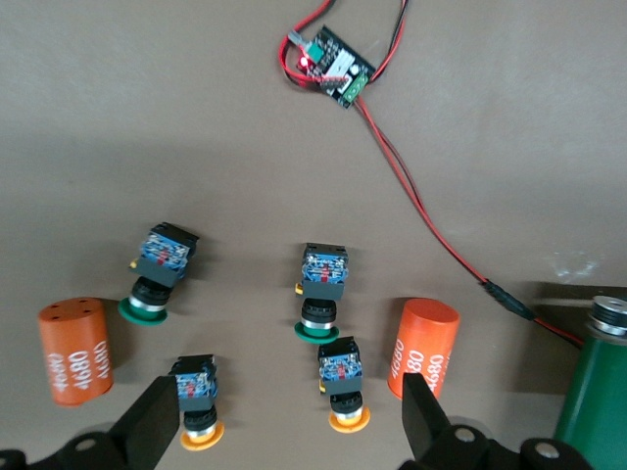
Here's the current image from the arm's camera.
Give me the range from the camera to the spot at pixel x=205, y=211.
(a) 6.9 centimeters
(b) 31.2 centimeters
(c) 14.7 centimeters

b

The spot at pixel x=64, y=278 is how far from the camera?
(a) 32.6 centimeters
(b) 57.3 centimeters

a

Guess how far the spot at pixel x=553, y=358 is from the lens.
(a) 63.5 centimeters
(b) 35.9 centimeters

b

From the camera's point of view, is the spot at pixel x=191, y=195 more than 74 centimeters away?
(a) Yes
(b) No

b

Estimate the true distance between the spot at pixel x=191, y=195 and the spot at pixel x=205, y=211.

1.7 centimeters

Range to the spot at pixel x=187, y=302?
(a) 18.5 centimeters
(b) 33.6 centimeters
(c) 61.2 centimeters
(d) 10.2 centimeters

b

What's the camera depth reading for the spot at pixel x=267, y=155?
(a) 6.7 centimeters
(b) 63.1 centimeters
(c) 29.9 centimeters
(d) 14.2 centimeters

c

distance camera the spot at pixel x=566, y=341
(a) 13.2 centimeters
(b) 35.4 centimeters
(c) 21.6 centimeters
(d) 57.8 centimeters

b

